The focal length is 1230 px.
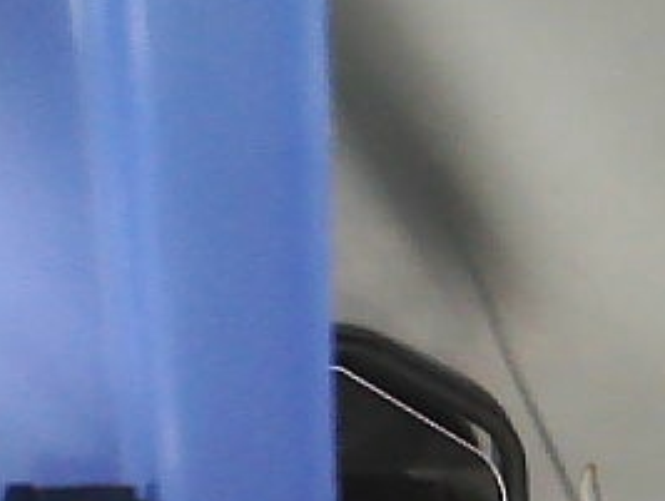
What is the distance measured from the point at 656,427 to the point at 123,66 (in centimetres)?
95.6

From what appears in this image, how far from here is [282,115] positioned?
0.079m

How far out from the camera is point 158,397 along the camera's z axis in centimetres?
8.8

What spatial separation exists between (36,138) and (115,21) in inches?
3.49

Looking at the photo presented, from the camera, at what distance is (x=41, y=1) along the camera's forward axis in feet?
0.532

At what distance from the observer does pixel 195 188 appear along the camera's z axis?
80 millimetres

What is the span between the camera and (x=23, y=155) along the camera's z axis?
6.33 inches

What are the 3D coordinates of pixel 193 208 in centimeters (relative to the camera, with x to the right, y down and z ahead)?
(-0.9, -0.3, 8.1)

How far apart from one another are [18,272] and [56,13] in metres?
0.036

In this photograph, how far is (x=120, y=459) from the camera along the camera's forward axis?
173mm

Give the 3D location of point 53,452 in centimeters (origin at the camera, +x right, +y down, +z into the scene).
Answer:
(-3.9, 2.8, 16.9)

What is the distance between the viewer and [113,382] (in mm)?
169

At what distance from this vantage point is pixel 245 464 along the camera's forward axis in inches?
3.47

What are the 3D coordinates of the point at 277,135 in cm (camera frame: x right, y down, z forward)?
(-0.4, -0.7, 8.0)

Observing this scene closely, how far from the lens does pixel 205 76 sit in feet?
0.253
